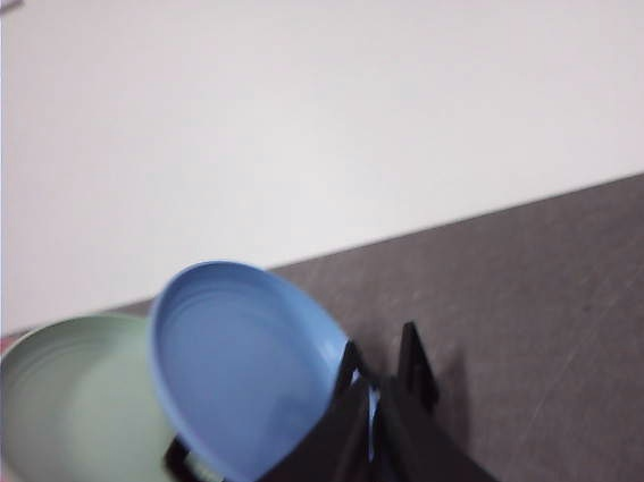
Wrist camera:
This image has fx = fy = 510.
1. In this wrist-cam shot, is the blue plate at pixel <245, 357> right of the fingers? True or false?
False.
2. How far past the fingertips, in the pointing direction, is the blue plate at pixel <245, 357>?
About 23.7 centimeters.
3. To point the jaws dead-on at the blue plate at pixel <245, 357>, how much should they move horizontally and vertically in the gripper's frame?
Left: 9.7 centimeters, down: 13.2 centimeters.
